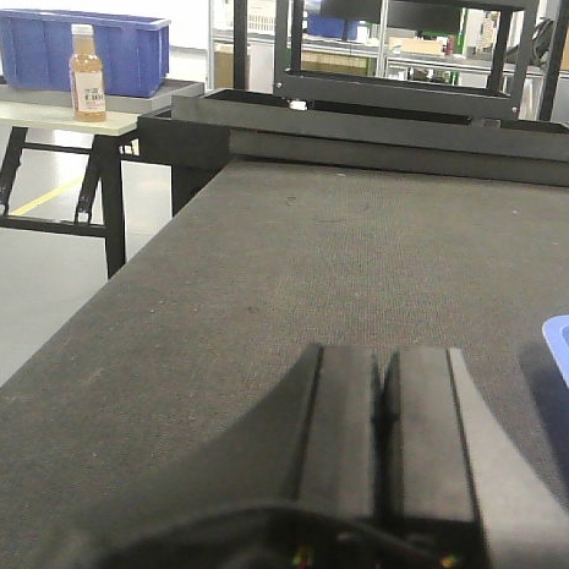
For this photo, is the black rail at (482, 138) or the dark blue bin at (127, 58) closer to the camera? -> The black rail
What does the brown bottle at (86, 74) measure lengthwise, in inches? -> Roughly 7.4 inches
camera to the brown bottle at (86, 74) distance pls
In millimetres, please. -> Roughly 1157 millimetres
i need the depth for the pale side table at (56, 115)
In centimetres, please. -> Roughly 119.2 centimetres
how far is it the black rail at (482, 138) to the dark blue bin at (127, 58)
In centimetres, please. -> Roughly 79.7 centimetres
